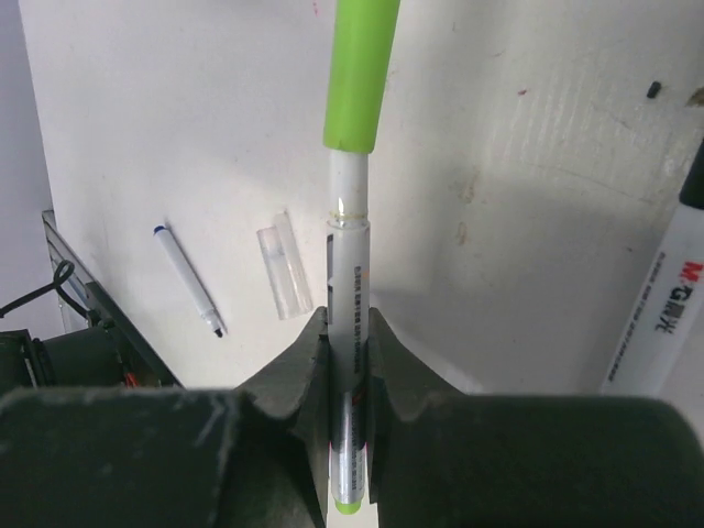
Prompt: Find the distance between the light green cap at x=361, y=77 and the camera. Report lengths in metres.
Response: 0.079

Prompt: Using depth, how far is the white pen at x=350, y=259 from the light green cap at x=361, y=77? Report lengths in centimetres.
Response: 3.8

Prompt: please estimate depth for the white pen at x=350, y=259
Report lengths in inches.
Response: 3.8

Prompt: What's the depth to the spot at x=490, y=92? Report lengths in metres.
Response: 0.109

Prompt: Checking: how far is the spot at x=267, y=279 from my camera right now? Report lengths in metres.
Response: 0.203

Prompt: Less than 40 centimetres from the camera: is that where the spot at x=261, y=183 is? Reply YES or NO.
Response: YES

